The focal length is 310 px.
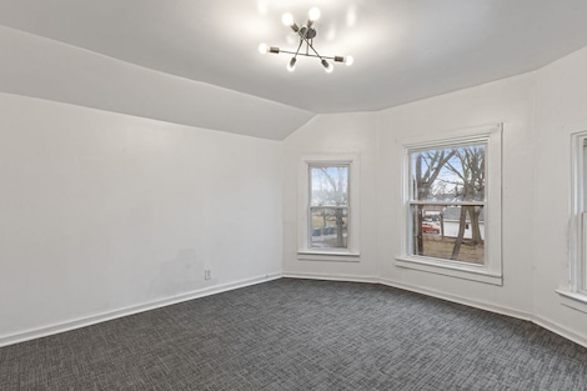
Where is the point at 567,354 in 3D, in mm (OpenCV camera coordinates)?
(2167, 1253, 2388)

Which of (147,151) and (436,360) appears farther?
(147,151)

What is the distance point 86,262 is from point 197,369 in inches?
66.2

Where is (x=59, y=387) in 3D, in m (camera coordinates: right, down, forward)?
(-1.55, 1.28, 2.11)

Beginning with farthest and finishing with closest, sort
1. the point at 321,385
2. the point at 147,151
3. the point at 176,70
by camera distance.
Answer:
the point at 147,151
the point at 176,70
the point at 321,385

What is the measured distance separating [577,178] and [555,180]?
16 cm

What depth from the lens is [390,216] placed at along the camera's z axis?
13.9 ft

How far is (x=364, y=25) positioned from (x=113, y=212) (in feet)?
9.77

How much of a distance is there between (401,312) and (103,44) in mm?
3680

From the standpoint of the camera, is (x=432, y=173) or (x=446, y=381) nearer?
(x=446, y=381)

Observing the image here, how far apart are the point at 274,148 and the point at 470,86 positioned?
2642mm

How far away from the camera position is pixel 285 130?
4549 millimetres

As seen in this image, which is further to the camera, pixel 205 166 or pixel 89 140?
pixel 205 166

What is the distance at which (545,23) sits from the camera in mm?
2104

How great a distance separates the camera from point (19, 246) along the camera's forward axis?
2.79 meters

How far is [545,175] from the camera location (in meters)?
2.86

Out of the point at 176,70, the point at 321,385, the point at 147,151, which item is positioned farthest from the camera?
the point at 147,151

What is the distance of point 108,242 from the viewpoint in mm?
3267

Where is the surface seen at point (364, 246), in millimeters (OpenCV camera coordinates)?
(1019, 736, 4420)

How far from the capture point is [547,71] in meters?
2.81

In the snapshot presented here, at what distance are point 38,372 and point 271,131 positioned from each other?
11.3 feet

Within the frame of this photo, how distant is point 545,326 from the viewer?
9.34ft

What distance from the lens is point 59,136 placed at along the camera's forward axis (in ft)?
9.79
